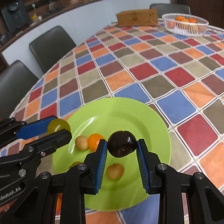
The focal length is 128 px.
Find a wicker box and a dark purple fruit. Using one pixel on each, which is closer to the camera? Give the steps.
Wicker box: at (136, 17), depth ≈ 63.0 cm
Dark purple fruit: at (122, 146), depth ≈ 11.1 cm
Depths: 11.1 < 63.0
Answer: dark purple fruit
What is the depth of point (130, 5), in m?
1.337
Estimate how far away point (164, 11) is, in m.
0.786
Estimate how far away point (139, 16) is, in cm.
61.7
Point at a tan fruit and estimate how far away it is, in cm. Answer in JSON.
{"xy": [81, 142], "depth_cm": 21.6}
